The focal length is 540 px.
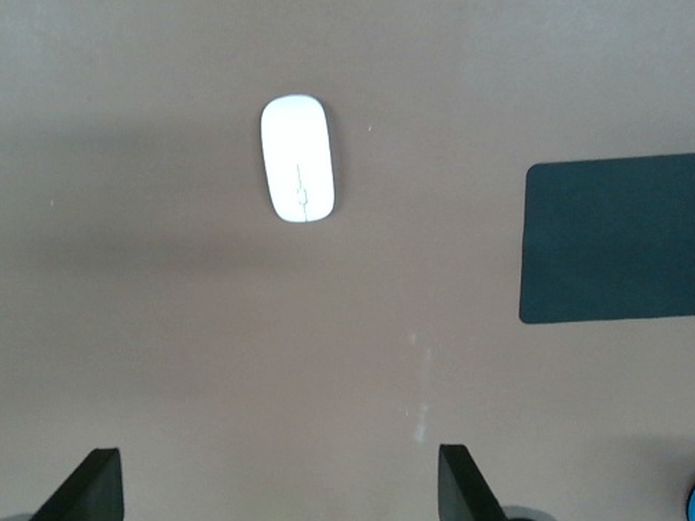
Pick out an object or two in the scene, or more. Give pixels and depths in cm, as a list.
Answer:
- black mat (639,237): 51.5 cm

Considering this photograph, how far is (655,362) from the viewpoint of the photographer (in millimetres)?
567

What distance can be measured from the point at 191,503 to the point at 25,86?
491 mm

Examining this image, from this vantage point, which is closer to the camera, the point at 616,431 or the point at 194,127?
the point at 194,127

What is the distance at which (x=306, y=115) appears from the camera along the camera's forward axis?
1.495 feet

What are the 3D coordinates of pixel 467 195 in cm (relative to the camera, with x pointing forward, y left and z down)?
(49.9, -11.0, -6.0)

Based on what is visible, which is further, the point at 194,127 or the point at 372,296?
the point at 372,296

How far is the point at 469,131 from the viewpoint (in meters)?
0.48

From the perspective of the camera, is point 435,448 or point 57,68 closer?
point 57,68

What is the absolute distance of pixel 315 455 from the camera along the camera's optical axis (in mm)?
607

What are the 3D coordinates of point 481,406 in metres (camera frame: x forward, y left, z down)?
(0.585, -0.143, 0.157)

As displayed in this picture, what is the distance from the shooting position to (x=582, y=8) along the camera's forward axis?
44.3cm

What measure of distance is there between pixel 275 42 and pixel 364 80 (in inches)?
3.22

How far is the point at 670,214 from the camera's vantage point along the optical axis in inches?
19.99

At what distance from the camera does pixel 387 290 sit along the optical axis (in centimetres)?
53.4

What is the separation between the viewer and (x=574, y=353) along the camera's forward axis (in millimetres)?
561

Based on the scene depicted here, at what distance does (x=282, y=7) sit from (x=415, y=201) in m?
0.20

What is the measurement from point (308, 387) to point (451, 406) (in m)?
0.15
